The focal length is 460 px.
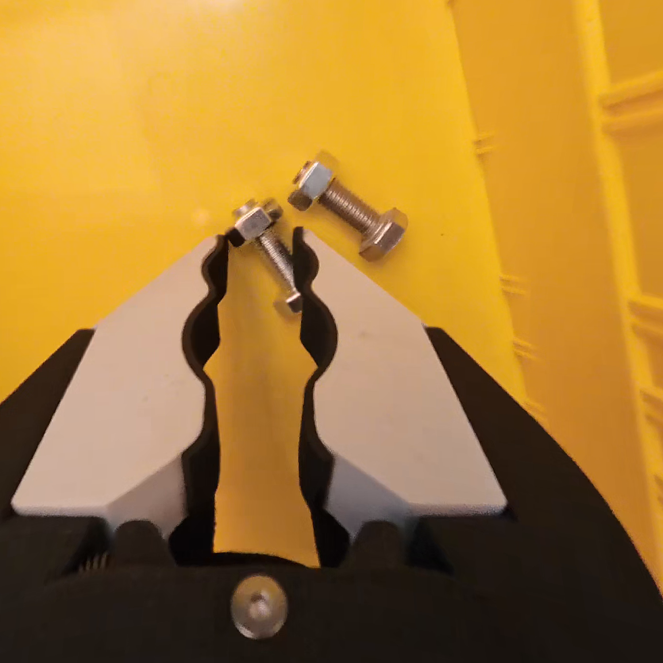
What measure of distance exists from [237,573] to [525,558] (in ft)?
0.117

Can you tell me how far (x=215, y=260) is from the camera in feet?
0.379

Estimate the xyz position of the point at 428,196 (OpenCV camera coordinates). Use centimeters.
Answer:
(3.0, -4.6, 15.4)

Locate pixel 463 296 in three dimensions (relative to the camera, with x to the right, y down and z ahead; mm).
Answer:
(43, -14, 167)

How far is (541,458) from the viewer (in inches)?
3.02

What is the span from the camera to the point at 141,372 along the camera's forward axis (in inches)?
3.16

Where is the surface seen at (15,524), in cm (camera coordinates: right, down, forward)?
(-4.2, 2.5, 5.8)

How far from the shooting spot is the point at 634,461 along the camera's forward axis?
14.0cm

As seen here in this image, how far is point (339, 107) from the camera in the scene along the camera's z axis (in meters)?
0.142

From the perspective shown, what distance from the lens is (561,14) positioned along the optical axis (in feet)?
0.344

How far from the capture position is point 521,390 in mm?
180

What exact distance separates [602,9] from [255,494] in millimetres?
172

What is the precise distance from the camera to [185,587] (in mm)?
52

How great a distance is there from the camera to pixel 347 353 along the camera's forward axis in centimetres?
9.0
